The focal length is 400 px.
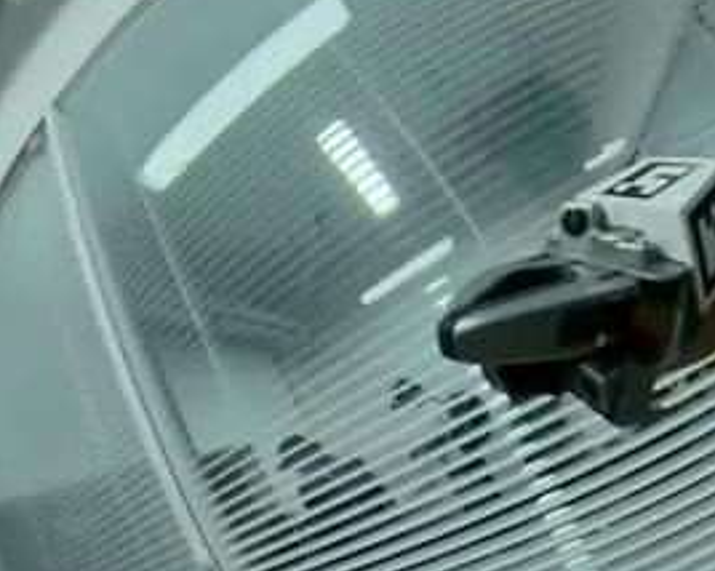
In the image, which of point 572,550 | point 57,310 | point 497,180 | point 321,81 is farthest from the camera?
point 57,310

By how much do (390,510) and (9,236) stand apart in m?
1.232

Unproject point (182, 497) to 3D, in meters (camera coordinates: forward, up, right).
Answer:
(0.555, -0.328, -0.290)

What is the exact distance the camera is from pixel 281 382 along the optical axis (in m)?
0.552

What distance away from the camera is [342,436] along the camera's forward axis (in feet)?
1.635

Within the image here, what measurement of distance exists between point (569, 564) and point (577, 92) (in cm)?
57.8

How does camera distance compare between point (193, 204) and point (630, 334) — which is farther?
point (193, 204)

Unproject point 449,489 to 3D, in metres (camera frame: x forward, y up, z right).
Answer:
(0.429, -0.236, 0.114)

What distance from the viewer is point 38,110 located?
38.96 inches

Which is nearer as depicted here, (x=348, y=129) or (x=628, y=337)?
(x=628, y=337)

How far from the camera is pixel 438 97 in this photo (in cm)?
56.2

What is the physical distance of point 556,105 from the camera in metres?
0.503

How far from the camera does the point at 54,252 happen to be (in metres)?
0.837

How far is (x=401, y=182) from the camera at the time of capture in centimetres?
55.2

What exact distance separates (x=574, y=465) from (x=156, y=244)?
2.385 feet

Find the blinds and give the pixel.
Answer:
(364,524)

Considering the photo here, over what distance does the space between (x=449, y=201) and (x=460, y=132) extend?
9.8 centimetres

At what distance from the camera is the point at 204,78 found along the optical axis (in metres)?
0.741
